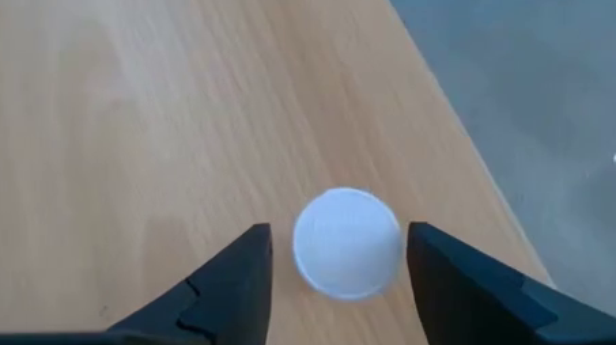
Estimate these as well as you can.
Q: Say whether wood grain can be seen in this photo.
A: Yes, wood grain can be seen.
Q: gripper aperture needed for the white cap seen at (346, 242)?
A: 26 mm
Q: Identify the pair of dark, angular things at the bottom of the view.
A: They are the fingers of the gripper.
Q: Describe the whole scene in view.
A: A round white object sits on a light wooden surface, between two dark gripper fingers that reach in from the bottom of the view. Past the edge of the wood, a plain blue-grey area fills the upper right.
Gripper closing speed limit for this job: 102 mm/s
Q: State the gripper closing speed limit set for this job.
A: 102 mm/s
